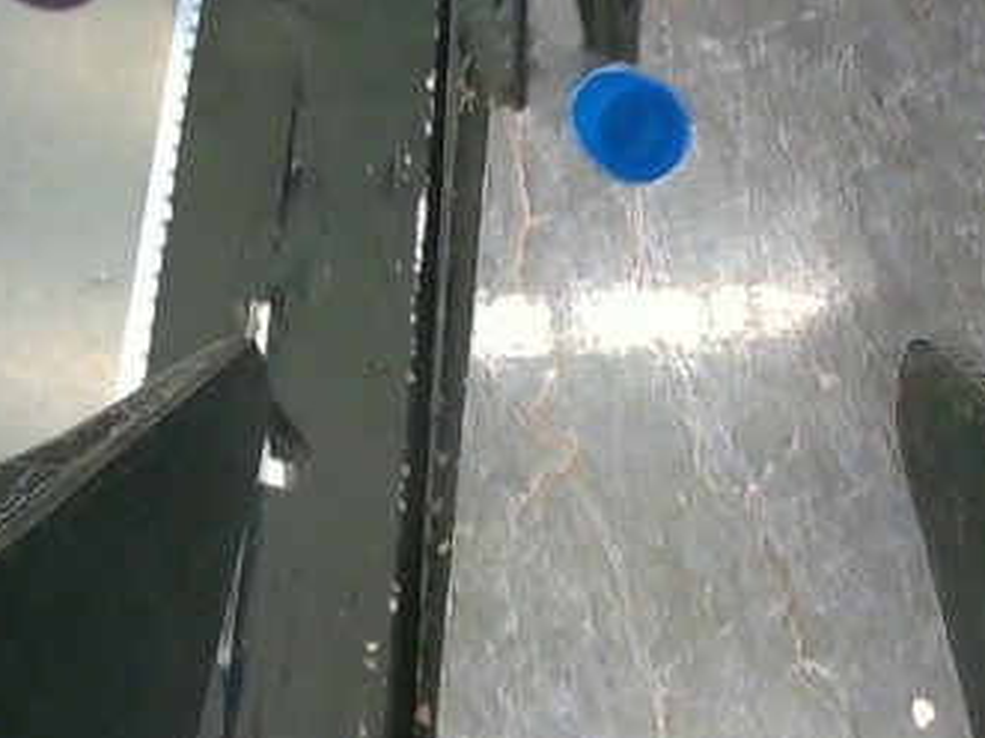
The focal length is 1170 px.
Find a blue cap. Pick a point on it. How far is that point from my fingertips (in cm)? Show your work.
Where the fingertips would meet: pixel (580, 376), depth: about 14.9 cm
Blue cap: pixel (632, 120), depth: about 13.4 cm
Ahead = object depth - fingertip depth = 13.4 - 14.9 = -1.5 cm
Right of the fingertips: about 0.6 cm
Down from the fingertips: about -3.1 cm
Straight-line distance = sqrt(ahead^2 + right^2 + down^2) = sqrt((-1.5)^2 + 0.6^2 + (-3.1)^2) = 3.5 cm
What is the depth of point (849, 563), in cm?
34.4
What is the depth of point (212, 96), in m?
0.479
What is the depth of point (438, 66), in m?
0.452
